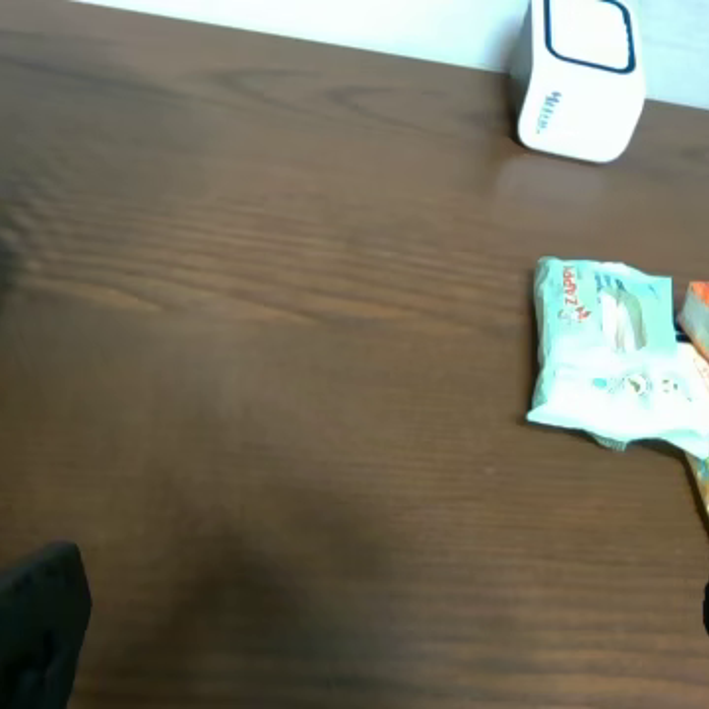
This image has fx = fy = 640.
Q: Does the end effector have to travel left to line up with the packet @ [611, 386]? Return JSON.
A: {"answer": false}
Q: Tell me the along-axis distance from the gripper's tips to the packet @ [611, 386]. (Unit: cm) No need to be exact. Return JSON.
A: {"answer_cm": 19}
